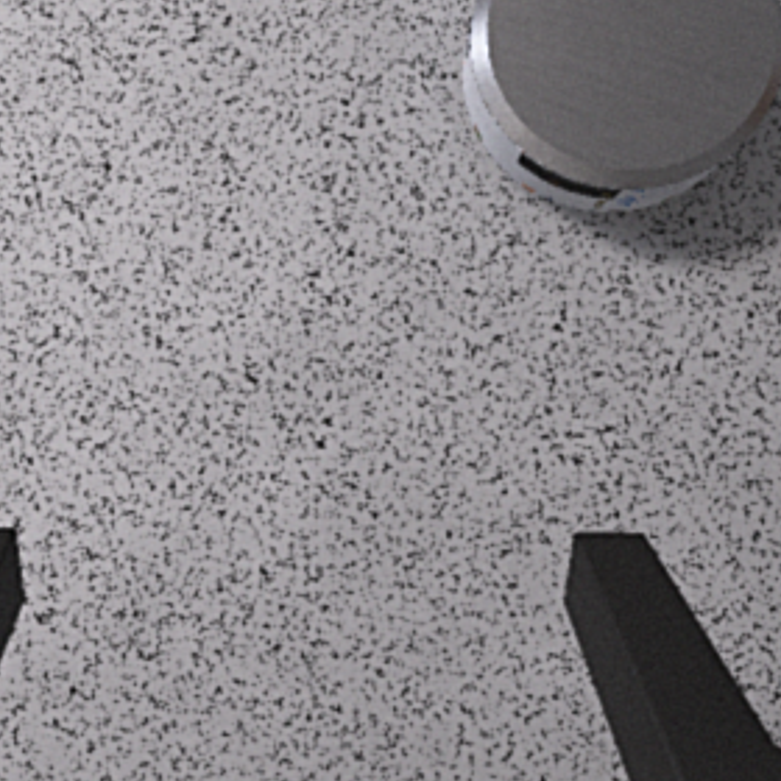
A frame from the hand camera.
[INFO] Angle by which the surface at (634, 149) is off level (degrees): 0 degrees
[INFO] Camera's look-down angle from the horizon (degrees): 87 degrees
